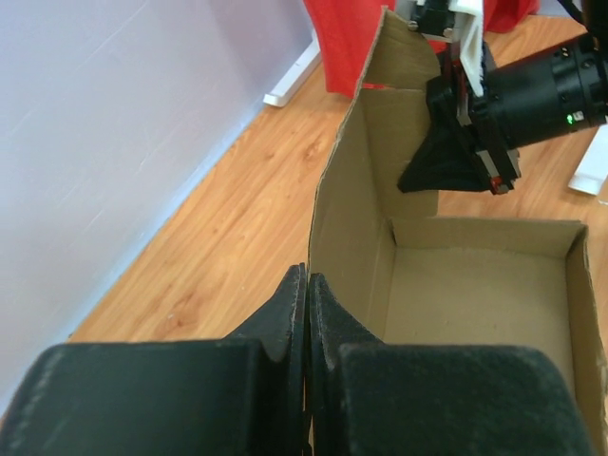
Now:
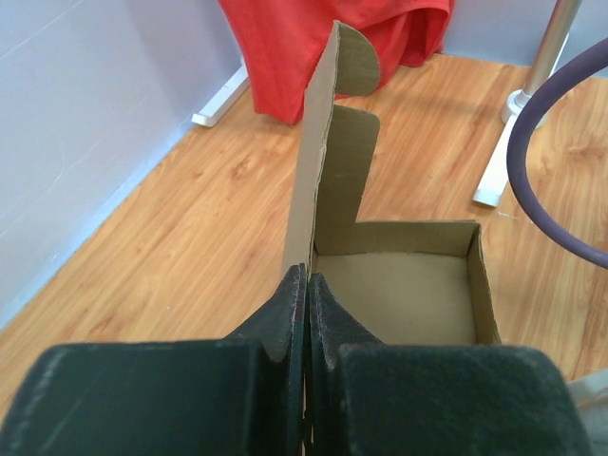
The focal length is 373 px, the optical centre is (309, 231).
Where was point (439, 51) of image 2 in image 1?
[534, 12]
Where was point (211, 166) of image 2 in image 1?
[282, 148]
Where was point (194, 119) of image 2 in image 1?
[265, 99]
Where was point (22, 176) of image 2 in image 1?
[114, 161]
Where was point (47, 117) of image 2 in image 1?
[133, 105]
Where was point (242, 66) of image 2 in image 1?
[313, 43]
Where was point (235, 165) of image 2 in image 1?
[306, 147]
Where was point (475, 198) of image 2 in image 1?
[571, 184]
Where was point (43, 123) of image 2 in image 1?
[130, 111]
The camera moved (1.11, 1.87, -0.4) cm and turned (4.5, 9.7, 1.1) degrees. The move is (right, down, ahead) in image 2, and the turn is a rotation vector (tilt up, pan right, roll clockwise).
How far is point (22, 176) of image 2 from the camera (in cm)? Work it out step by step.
Match in image 1: (114, 161)
Lens distortion: small
Without the rotation = (114, 161) rotated by (-4.5, -9.7, -1.1) degrees = (27, 190)
Parallax in y = 190 - 176 = 14 px
Pixels from centre = 190 - 231 = -41 px
Depth = (focal length * move down - pixels from centre * move ahead) / parallax = (373 * 1.87 - (-41) * (-0.4)) / 14 = (697.51 - 16.4) / 14 = 681.11 / 14 = 48.7 cm
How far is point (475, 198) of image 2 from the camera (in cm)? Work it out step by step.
Match in image 1: (571, 184)
Lens distortion: small
Without the rotation = (571, 184) rotated by (-4.5, -9.7, -1.1) degrees = (484, 213)
Parallax in y = 213 - 198 = 15 px
Pixels from centre = 213 - 231 = -18 px
Depth = (focal length * move down - pixels from centre * move ahead) / parallax = (373 * 1.87 - (-18) * (-0.4)) / 15 = (697.51 - 7.2) / 15 = 690.31 / 15 = 46.0 cm
